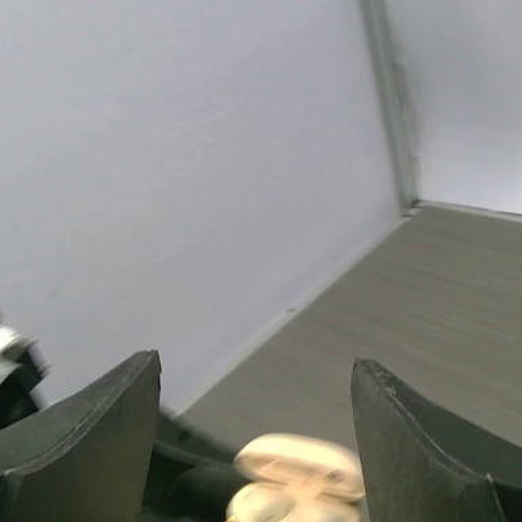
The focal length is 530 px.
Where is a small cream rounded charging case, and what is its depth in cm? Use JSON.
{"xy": [298, 511], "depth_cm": 20.2}
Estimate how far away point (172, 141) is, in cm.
64.9
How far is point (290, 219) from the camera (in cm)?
79.8
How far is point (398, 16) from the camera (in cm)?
77.7
